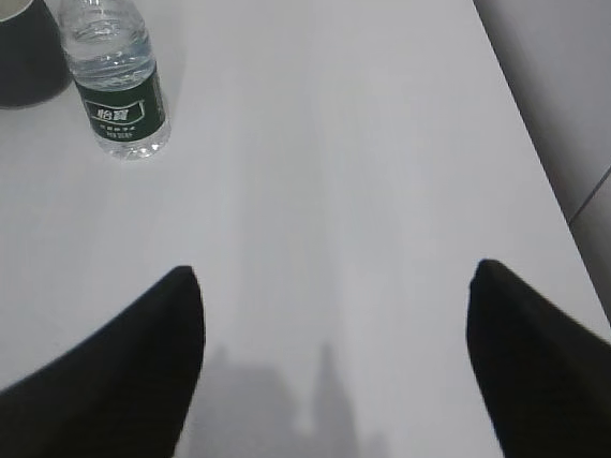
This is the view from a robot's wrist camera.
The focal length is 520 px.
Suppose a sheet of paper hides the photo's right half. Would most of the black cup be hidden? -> No.
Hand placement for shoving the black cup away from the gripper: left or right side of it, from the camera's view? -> Right.
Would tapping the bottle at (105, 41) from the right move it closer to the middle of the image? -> No.
